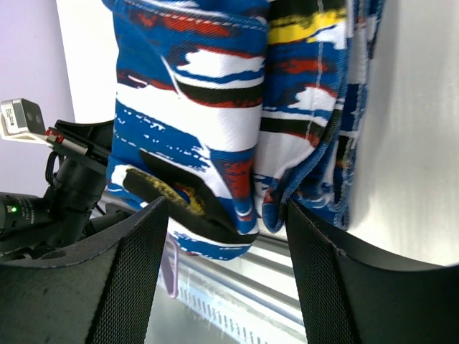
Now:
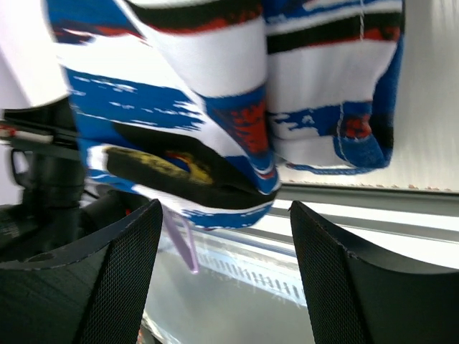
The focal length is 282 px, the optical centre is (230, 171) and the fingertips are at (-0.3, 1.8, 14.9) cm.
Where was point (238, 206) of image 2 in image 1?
[218, 239]
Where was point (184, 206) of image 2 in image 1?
[176, 228]
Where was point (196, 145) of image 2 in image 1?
[199, 183]
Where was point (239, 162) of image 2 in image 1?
[226, 203]
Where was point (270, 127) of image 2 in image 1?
[252, 182]
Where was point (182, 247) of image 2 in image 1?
[167, 271]
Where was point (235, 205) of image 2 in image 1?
[216, 237]
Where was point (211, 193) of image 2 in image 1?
[200, 223]
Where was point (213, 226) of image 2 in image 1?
[195, 252]
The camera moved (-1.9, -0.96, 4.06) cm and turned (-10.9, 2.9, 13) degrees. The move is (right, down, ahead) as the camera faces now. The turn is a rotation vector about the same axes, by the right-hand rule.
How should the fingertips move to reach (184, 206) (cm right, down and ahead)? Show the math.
Same point in image 1: (176, 228)
Lens distortion: small
Corrected for the turn = (176, 228) rotated by (10.9, -2.9, -13) degrees = (171, 186)
Parallax in y = 186 - 206 = -20 px
Pixels from centre = 186 - 171 = 15 px
Depth = (focal length * move down - pixels from centre * move ahead) / parallax = (282 * (-0.96) - 15 * 4.06) / (-20) = (-270.72 - 60.9) / (-20) = -331.62 / (-20) = 16.6 cm
Right of the camera = (x - centre x) * depth / focal length = (184 - 230) * 16.6 / 282 = -2.7 cm
Down from the camera = (y - centre y) * depth / focal length = (206 - 171) * 16.6 / 282 = 2.1 cm
From the fingertips = (right, down, depth) - fingertips = (-2.7, 2.1, 16.6) - (-0.3, 1.8, 14.9) = (-2.4, 0.3, 1.7) cm
If I closed now, would that point be between the fingertips? maybe
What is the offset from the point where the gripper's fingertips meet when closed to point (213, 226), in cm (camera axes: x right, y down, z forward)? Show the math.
Same point in image 1: (195, 252)
Lens distortion: small
Corrected for the turn = (195, 252) rotated by (10.9, -2.9, -13) degrees = (195, 204)
Parallax in y = 204 - 226 = -22 px
Pixels from centre = 204 - 171 = 33 px
Depth = (focal length * move down - pixels from centre * move ahead) / parallax = (282 * (-0.96) - 33 * 4.06) / (-22) = (-270.72 - 133.98) / (-22) = -404.7 / (-22) = 18.4 cm
Right of the camera = (x - centre x) * depth / focal length = (213 - 230) * 18.4 / 282 = -1.1 cm
Down from the camera = (y - centre y) * depth / focal length = (226 - 171) * 18.4 / 282 = 3.6 cm
From the fingertips = (right, down, depth) - fingertips = (-1.1, 3.6, 18.4) - (-0.3, 1.8, 14.9) = (-0.8, 1.8, 3.5) cm
If I closed now, would that point be between the fingertips? no
